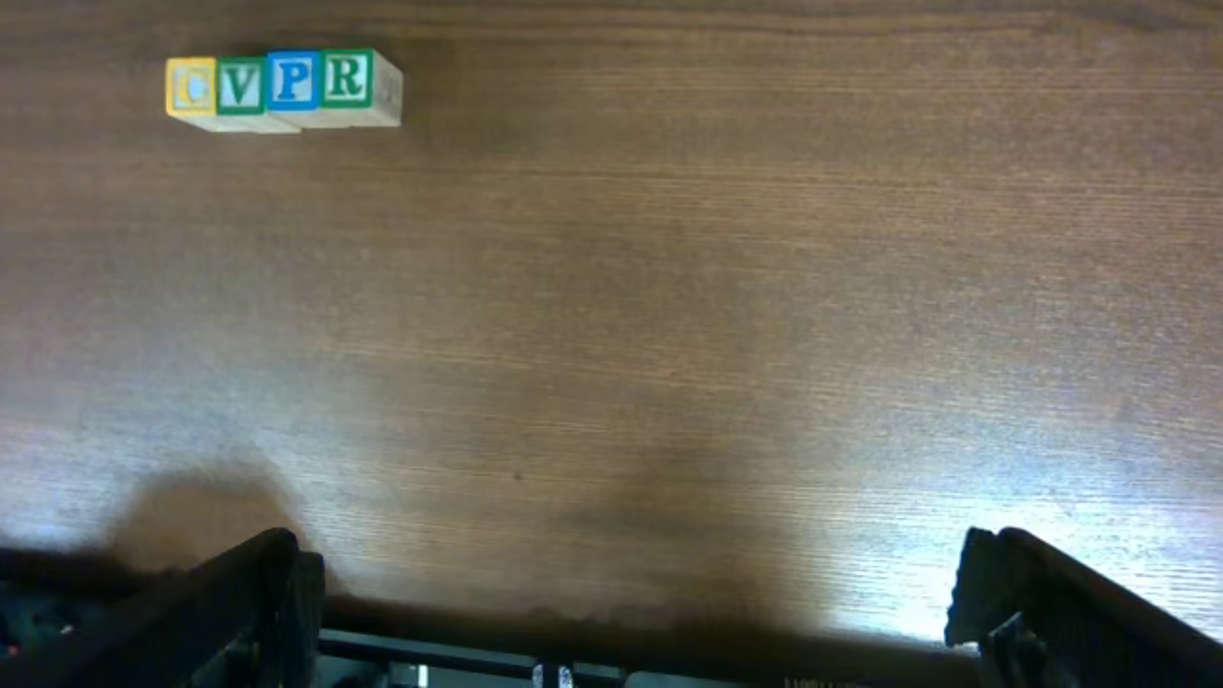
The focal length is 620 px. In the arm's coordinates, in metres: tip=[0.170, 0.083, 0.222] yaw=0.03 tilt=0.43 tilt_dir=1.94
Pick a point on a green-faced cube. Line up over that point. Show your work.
Green-faced cube: pixel (364, 79)
Spot straight below the gripper: (675, 397)
Error right in the image: about -0.159 m
Error up in the image: about 0.165 m
Image right, in the arm's axes = (cos(yaw), sin(yaw)) = (cos(0.03), sin(0.03)) = (1.000, 0.030)
Image up, in the arm's axes = (-sin(yaw), cos(yaw)) = (-0.030, 1.000)
Move = error right * image right + error up * image up = -0.159 * (1.000, 0.030) + 0.165 * (-0.030, 1.000) = (-0.164, 0.160) m
Target = tip + move = (0.170, 0.083) + (-0.164, 0.160) = (0.006, 0.243) m
Distance to move = sqrt((-0.164)^2 + 0.160^2) = 0.229 m
Already lined up (within 0.02 m)? 0.229 >= 0.02, so no
